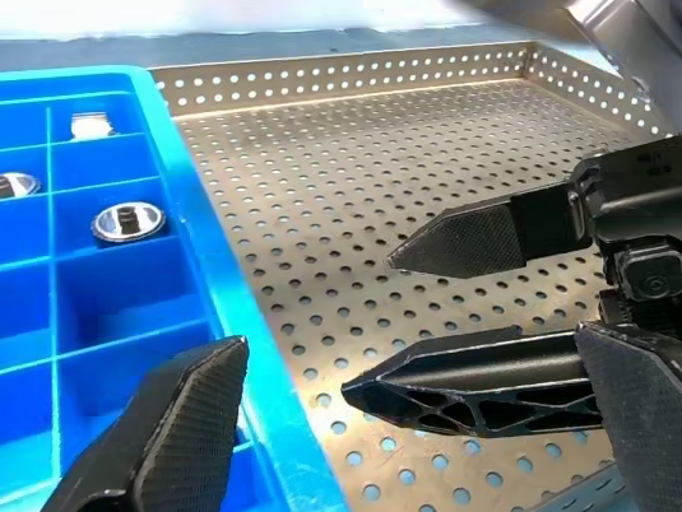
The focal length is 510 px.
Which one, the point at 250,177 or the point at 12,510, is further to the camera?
the point at 250,177

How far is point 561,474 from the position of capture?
0.190m

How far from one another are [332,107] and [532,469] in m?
0.337

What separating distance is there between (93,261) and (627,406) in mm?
200

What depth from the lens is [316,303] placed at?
256 mm

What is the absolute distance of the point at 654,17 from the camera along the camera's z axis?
106 millimetres

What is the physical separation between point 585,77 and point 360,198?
317mm

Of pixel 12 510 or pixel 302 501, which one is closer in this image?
pixel 302 501

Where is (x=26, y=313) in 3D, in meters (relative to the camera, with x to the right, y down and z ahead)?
(-0.131, 0.024, 0.211)

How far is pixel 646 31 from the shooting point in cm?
10.7

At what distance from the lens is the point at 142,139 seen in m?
0.293

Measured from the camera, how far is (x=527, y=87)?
0.518 meters

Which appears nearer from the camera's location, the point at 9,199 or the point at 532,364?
the point at 532,364

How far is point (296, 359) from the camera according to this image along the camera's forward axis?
0.226m

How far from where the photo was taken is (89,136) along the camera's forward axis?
30.3 cm

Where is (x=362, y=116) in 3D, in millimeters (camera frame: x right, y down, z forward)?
(19, -118, 429)

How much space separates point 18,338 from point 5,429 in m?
0.053

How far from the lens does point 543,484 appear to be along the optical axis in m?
0.186

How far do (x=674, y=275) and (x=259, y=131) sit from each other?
1.085 feet

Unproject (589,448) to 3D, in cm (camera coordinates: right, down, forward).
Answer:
(10.3, 8.0, 19.8)

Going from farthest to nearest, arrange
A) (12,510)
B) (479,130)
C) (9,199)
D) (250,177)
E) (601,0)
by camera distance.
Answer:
(479,130) → (250,177) → (9,199) → (12,510) → (601,0)

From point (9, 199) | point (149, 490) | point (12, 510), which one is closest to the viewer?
point (149, 490)

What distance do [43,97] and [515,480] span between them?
331mm
